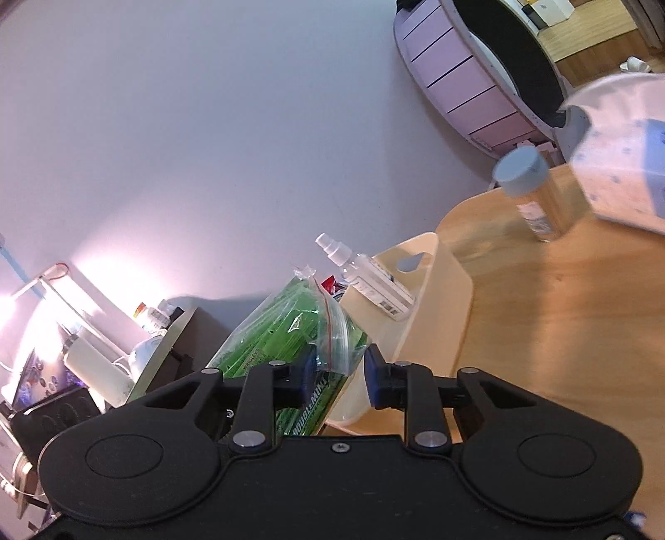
distance camera to the surface at 101,162 - 56.6 cm
estimated 3D distance, the surface at 397,293 to the surface at 542,49 - 136.1 cm
sensor-to-surface at 515,254 distance - 25.4 cm
the surface at 326,195 z-depth - 80.5 cm
nearer the camera, the surface at 534,302 or the surface at 397,293 - The surface at 534,302
sensor-to-surface at 267,285 distance - 75.2 cm
point-to-point distance the surface at 101,162–the surface at 515,254 - 85.3 cm
